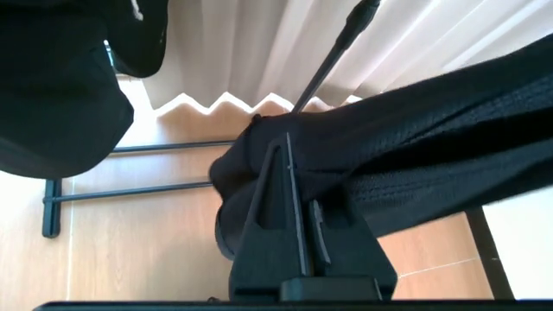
the point at (269,23)-the point at (62,74) closer to camera: The point at (62,74).
the point at (277,36)-the point at (168,104) closer to camera: The point at (277,36).
the point at (70,17)-the point at (426,266) closer to camera: The point at (70,17).
real distance the point at (66,186) to the point at (168,104): 458 mm.
camera range to the point at (66,186): 984 mm.
direct distance the point at (62,74)–the point at (269,23): 602 mm.
